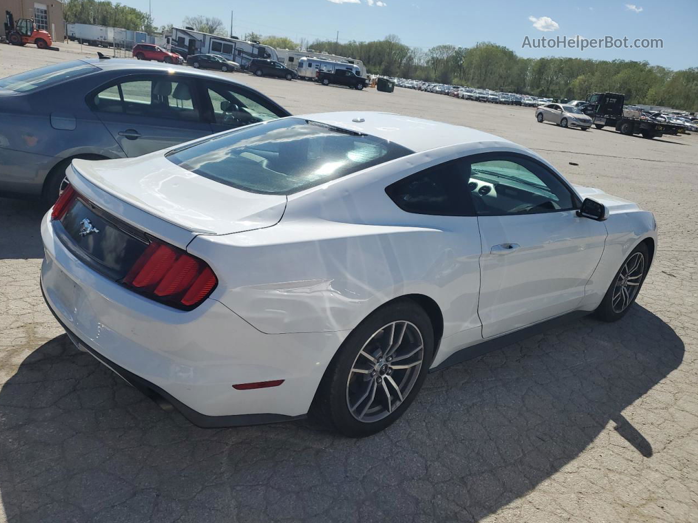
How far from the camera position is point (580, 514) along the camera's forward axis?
266cm

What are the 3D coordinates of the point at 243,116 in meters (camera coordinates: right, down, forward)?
(-1.19, -1.63, 6.34)

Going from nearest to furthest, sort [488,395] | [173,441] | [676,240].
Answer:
[173,441]
[488,395]
[676,240]

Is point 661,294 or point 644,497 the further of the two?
point 661,294

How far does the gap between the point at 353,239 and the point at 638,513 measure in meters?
1.91

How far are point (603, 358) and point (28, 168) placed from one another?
5061mm

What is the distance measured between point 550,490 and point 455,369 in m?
1.14

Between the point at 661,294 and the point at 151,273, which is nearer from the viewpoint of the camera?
the point at 151,273

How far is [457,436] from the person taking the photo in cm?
308

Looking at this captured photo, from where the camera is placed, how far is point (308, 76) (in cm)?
5818

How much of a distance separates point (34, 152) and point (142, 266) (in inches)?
134

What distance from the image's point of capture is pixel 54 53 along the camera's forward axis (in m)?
39.6

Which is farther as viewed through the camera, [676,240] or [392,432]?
[676,240]

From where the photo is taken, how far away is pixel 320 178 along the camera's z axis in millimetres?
2827

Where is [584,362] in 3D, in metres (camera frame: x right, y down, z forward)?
(1.74, 0.75, 4.17)

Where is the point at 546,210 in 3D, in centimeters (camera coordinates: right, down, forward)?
(132, -34, 376)

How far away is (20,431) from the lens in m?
2.62

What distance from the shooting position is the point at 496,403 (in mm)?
3476

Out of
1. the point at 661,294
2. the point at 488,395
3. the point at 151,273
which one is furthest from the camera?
the point at 661,294

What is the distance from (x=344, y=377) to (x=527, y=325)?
1.66m

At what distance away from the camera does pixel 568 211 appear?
3910mm

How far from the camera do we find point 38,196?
202 inches

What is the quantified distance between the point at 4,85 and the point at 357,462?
4.88 m
